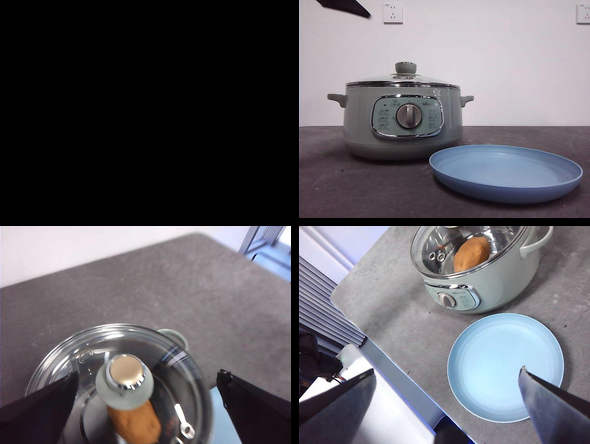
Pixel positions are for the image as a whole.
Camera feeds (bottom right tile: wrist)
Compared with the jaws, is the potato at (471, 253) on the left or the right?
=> My answer: right.
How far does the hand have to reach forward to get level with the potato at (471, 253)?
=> Approximately 31.6cm.
